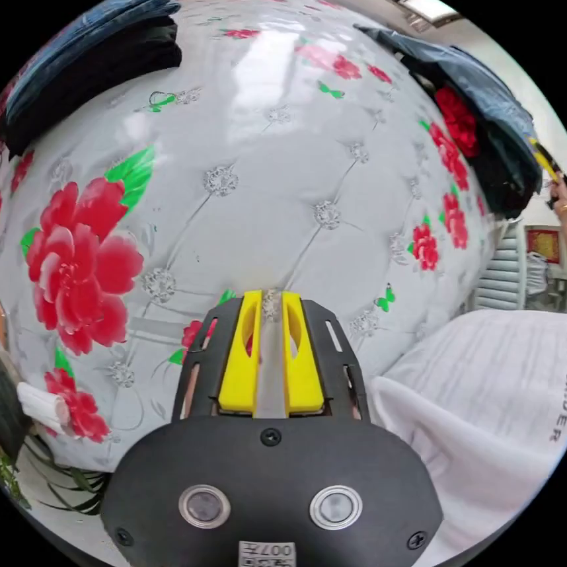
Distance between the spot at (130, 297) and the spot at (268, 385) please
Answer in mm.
~171 millimeters.
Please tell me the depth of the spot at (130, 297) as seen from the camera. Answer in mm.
~143 millimeters.
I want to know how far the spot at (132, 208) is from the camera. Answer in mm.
~138 millimeters.
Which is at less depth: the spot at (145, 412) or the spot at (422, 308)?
The spot at (145, 412).
